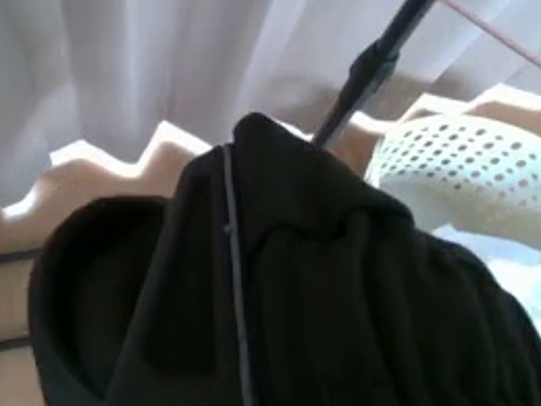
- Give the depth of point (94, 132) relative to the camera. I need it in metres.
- 1.27 metres
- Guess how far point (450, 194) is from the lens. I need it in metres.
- 1.45 metres
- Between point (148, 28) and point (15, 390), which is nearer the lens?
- Point (148, 28)
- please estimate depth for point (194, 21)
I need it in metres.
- 1.02 metres
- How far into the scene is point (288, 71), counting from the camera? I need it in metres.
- 1.28 metres
